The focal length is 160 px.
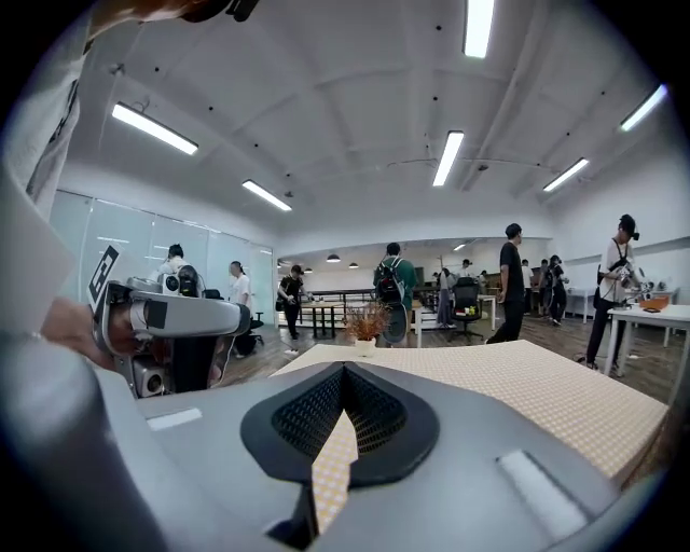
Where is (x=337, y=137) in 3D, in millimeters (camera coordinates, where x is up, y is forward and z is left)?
(2517, 2338, 111)

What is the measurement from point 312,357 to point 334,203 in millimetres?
4343

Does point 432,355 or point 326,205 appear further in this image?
point 326,205

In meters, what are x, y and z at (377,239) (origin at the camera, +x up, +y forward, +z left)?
(0.992, 3.929, -0.833)

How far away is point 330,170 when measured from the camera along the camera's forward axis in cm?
323.5

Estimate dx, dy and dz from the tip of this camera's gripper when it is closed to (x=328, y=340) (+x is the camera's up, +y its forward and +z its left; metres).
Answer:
(-1.190, 3.128, 0.322)

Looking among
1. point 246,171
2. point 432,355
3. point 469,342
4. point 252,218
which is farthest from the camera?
point 252,218

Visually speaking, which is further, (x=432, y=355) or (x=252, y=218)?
(x=252, y=218)

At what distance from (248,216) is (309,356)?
13.696ft

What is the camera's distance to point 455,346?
2251mm

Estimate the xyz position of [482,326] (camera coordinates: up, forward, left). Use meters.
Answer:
(-1.054, 2.985, -3.146)

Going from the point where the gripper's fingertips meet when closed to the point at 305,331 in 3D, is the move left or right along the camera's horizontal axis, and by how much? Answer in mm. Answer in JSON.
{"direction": "left", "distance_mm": 955}

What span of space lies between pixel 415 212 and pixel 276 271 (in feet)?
13.43

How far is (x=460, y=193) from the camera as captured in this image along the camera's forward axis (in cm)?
329.9

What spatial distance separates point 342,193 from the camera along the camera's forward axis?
4.17 m

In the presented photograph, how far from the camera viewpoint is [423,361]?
0.63 metres

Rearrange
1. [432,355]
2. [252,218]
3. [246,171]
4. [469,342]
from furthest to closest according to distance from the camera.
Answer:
[252,218] > [246,171] > [469,342] > [432,355]

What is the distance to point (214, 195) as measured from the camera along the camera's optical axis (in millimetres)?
2716

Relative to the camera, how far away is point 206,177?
2.50m

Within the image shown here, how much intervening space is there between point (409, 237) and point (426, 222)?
1.891 feet

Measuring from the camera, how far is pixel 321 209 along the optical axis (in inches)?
173.37

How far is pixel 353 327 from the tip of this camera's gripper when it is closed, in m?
0.64

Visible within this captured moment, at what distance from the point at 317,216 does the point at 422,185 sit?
2926mm

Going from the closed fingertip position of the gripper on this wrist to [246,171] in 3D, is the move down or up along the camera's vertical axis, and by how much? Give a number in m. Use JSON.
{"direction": "up", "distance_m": 2.394}

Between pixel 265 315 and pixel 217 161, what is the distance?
380.3cm

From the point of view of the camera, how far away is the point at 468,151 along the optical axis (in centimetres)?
218.8

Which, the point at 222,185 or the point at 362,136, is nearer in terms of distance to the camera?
the point at 362,136
